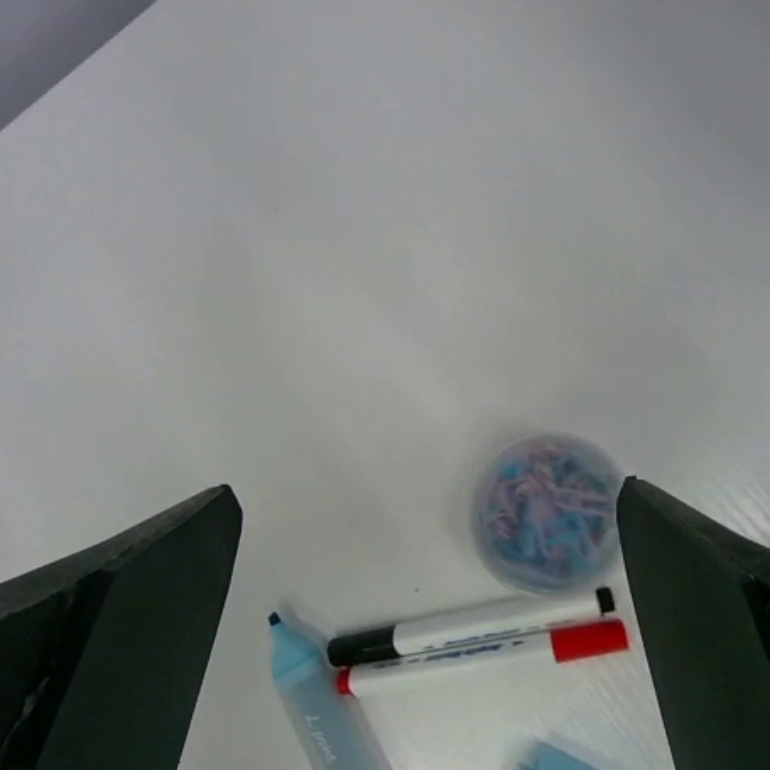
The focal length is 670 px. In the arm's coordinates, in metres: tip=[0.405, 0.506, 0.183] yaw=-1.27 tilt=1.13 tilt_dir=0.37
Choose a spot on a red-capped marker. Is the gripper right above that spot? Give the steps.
Red-capped marker: at (561, 645)
Spot straight below the gripper: (477, 530)
Error right in the picture ≈ 0.028 m
Error up in the picture ≈ -0.043 m
Picture right, in the arm's axes = (cos(yaw), sin(yaw)) = (cos(-1.27), sin(-1.27)) = (0.296, -0.955)
Picture up, in the arm's axes = (-sin(yaw), cos(yaw)) = (0.955, 0.296)
Move = error right × picture right + error up × picture up = 0.028 × (0.296, -0.955) + (-0.043) × (0.955, 0.296) = (-0.033, -0.039) m
New position = tip + move = (0.405, 0.506) + (-0.033, -0.039) = (0.372, 0.467) m
Distance to move = √((-0.033)² + (-0.039)²) = 0.051 m
Lined up (within 0.02 m)? 0.051 ≥ 0.02, so no
